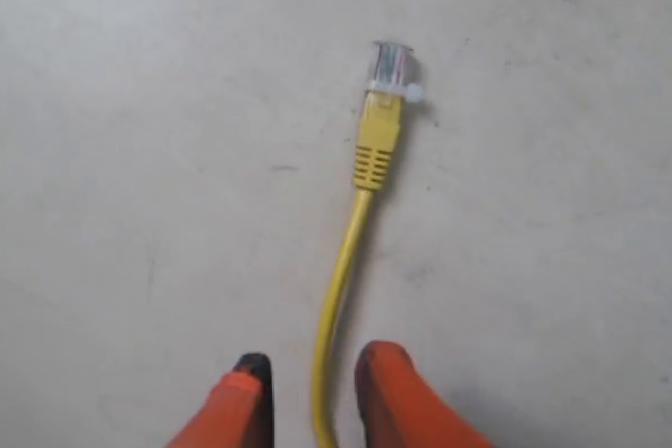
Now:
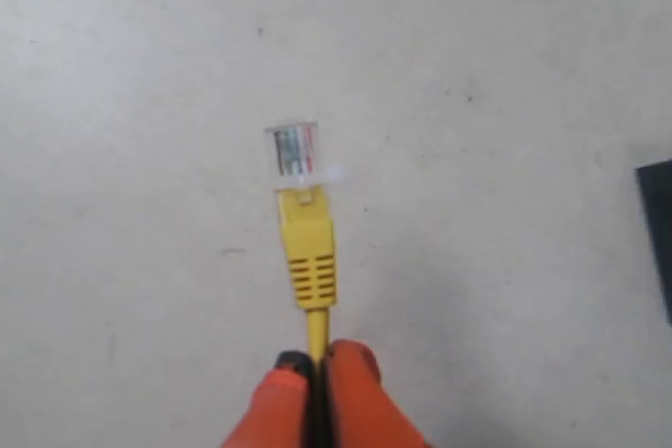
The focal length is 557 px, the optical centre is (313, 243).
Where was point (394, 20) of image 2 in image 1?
out of view
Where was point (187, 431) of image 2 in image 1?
[232, 358]
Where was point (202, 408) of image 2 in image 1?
[248, 335]
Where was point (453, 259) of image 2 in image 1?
[533, 185]
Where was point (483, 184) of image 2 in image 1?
[575, 99]
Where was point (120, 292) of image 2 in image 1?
[164, 208]
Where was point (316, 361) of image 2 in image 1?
on the gripper
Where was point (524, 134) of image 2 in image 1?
[628, 41]
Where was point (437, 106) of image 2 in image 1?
[529, 4]
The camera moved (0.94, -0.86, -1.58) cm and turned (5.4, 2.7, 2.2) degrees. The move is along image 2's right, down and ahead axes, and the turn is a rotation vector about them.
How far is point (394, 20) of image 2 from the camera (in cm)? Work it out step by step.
In image 1: out of view, so can't triangulate
Depth ≈ 17.3 cm
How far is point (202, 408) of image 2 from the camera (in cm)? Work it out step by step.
In image 1: (248, 335)
Lens distortion: small
With the camera's turn undone = (248, 335) rotated by (-5.4, -2.7, -2.2) degrees = (224, 394)
Disparity in x = 224 - 202 = 22 px
Pixels from centre = 224 - 313 = -89 px
Depth = (focal length * move right - pixels from centre * move ahead) / disparity = (557 * 0.94 - (-89) * (-1.58)) / 22 = (523.58 - 140.62) / 22 = 382.96 / 22 = 17.4 cm
